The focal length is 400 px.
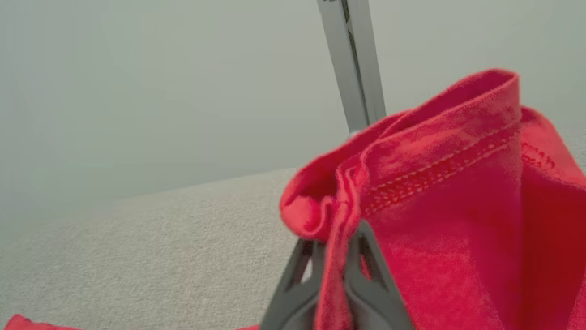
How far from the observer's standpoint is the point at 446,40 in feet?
2.073

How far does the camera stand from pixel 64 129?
0.855m

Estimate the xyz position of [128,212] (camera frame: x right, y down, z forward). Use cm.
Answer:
(-17.9, 5.3, 44.8)

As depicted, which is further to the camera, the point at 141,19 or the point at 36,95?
the point at 36,95

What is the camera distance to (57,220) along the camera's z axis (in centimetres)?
48.6

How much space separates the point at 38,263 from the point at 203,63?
1.442 feet

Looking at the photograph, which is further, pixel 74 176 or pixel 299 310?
pixel 74 176

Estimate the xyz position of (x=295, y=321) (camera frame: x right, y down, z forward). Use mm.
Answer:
(1, 29, 71)

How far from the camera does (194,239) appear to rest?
13.89 inches

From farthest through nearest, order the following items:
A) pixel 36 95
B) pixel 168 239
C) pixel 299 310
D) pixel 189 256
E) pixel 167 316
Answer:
pixel 36 95 > pixel 168 239 > pixel 189 256 > pixel 167 316 > pixel 299 310

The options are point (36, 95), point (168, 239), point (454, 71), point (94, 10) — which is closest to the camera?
point (168, 239)

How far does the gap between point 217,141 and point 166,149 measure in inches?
4.49

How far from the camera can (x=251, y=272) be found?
0.291 meters

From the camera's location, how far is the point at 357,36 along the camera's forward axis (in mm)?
658

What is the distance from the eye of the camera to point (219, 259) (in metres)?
0.315

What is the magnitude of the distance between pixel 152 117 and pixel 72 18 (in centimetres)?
20.7

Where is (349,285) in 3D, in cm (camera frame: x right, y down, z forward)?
(1.1, 2.4, 7.8)

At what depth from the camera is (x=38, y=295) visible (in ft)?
1.142

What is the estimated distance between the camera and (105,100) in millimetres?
803

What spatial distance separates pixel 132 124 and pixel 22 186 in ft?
1.205

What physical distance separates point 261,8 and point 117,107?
34.9 centimetres

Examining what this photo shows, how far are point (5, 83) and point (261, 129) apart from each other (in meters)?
0.509

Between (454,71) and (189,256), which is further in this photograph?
(454,71)
